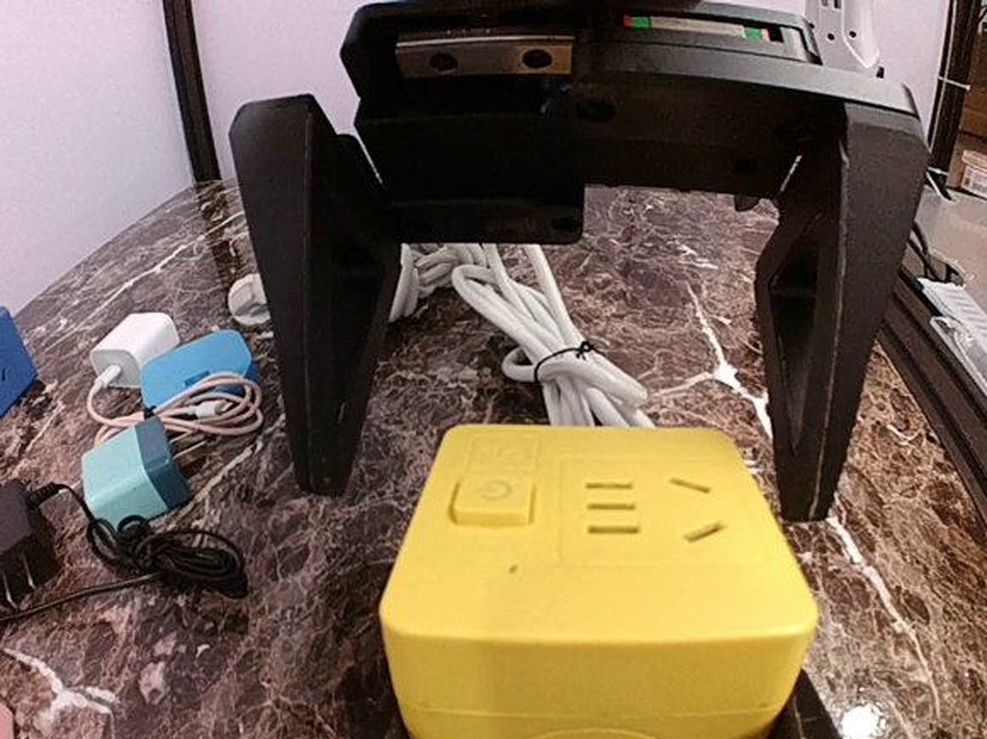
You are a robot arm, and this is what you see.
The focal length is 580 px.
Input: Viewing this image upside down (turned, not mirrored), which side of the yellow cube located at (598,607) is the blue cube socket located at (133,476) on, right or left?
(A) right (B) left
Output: A
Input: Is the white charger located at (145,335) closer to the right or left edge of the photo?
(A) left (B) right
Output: A
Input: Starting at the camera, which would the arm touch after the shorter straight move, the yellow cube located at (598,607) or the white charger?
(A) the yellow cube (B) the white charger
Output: A
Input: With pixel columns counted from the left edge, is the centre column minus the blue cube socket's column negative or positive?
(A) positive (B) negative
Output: A
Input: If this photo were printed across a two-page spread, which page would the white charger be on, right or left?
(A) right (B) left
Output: B
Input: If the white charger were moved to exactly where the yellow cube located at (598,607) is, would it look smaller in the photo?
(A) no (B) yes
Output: A
